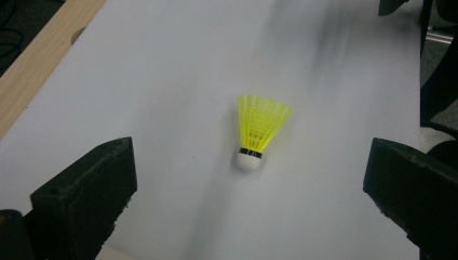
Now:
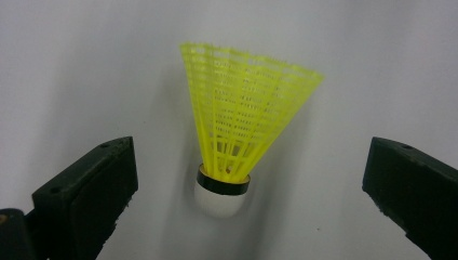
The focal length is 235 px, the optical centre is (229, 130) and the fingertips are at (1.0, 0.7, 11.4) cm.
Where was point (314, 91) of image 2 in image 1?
[290, 116]
